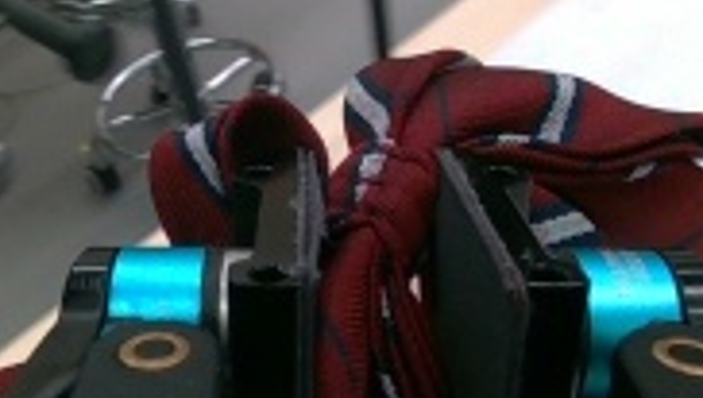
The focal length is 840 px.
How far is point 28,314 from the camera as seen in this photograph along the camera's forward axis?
1.323m

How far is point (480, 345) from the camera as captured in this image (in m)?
0.087

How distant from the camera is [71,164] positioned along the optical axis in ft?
5.222

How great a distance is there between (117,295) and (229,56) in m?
1.656

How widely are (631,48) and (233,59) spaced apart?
1.308 meters

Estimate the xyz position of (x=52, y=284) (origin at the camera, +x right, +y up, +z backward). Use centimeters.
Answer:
(-49.8, -14.1, -136.6)

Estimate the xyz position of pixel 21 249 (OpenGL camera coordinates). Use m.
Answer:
(-0.581, -0.088, -1.438)

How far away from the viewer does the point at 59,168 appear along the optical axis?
5.197 feet

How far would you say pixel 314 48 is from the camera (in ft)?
5.765

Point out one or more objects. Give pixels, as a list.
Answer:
- necktie (480, 133)

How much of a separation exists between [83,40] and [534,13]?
0.389m

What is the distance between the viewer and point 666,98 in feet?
1.374

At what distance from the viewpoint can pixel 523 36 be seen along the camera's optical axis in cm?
47.5

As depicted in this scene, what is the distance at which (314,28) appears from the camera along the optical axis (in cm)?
180.7
